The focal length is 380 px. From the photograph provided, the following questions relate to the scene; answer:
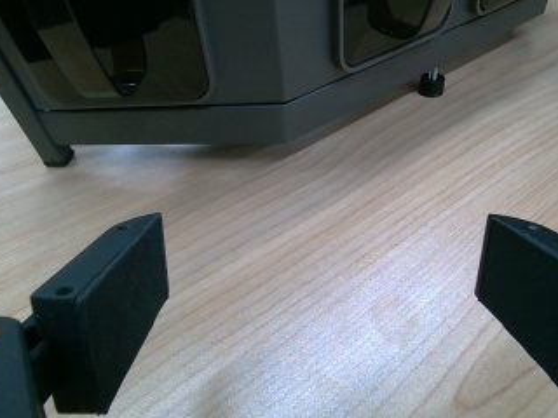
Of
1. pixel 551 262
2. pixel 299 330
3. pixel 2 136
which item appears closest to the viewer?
pixel 551 262

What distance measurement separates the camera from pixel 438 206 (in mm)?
153

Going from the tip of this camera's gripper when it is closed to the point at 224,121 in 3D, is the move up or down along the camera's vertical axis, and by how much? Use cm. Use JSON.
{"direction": "up", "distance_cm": 4.3}

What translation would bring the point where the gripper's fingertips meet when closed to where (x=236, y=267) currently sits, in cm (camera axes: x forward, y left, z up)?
(2.5, 2.8, -1.5)

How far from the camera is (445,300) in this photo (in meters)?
0.121

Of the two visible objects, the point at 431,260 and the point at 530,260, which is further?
the point at 431,260

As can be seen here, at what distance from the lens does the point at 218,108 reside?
6.13 inches

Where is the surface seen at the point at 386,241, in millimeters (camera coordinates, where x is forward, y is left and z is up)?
(141, -40, -12)

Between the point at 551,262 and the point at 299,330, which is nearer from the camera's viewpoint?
the point at 551,262

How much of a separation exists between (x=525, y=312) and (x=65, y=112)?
0.184 meters

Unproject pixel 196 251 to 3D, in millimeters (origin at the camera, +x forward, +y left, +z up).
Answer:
(144, 31, -16)

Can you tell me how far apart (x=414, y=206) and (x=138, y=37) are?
123 mm

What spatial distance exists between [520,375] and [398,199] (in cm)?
7.6

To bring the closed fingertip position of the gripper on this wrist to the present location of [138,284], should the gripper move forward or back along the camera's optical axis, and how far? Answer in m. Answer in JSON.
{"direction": "back", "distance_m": 0.034}

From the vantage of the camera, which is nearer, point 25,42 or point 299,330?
point 299,330

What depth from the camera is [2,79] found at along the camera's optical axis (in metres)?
0.158

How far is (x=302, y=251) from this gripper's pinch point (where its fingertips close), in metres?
0.030

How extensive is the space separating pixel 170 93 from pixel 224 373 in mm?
106

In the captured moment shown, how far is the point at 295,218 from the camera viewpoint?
0.503ft

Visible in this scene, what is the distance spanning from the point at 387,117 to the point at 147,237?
6.33 inches

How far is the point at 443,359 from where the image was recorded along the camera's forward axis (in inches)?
4.21

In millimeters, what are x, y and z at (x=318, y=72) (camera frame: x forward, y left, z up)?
(154, -16, 56)

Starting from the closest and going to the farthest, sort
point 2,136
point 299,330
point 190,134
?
point 299,330 → point 190,134 → point 2,136

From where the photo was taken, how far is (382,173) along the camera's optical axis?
0.171 meters

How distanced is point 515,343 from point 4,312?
164 mm

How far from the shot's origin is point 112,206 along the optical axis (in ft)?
0.546

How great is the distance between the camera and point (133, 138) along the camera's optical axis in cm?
17.2
